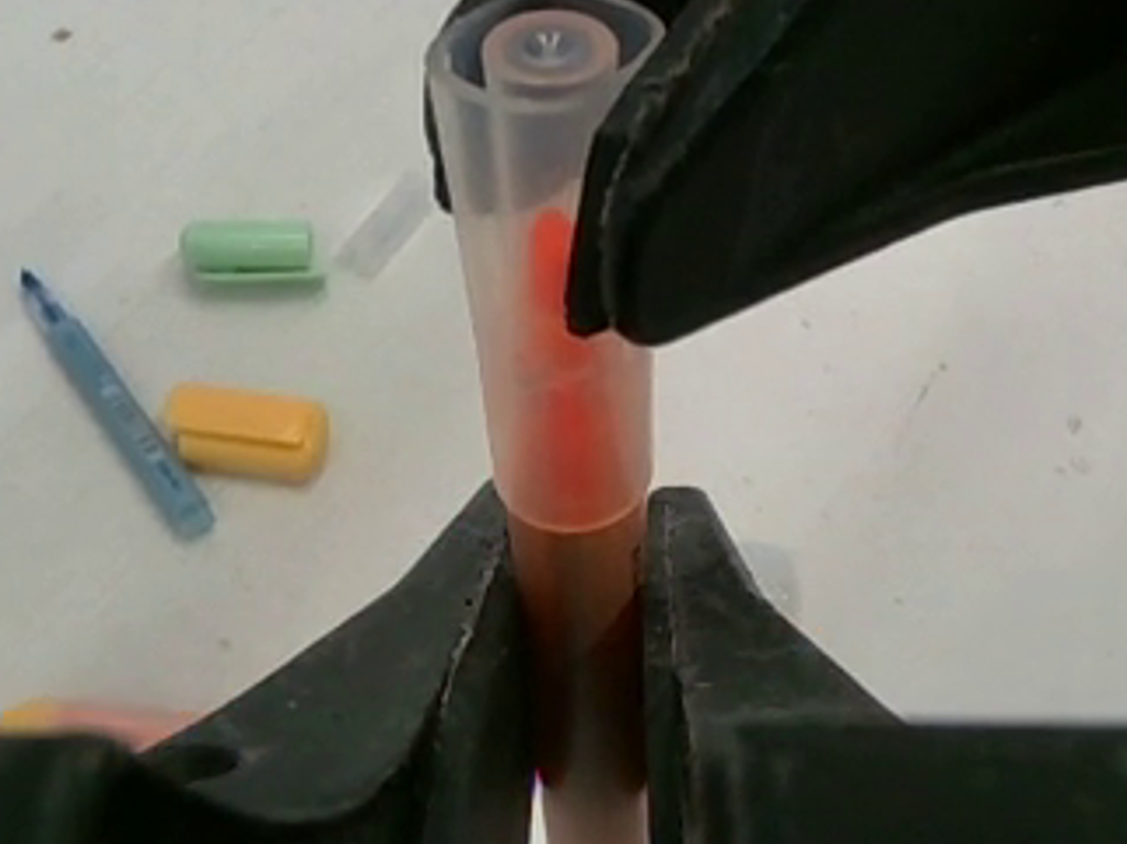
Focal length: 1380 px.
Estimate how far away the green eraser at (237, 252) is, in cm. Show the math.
Physical size: about 4.1 cm
Opposite edges: (180, 252), (313, 252)
Size in the image = 313 - 180 = 133 px
Depth = focal length * physical size / size in the image = 1380 * 4.1 / 133 = 42.5 cm
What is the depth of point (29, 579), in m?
0.376
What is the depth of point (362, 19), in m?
0.512
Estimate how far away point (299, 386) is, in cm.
42.3
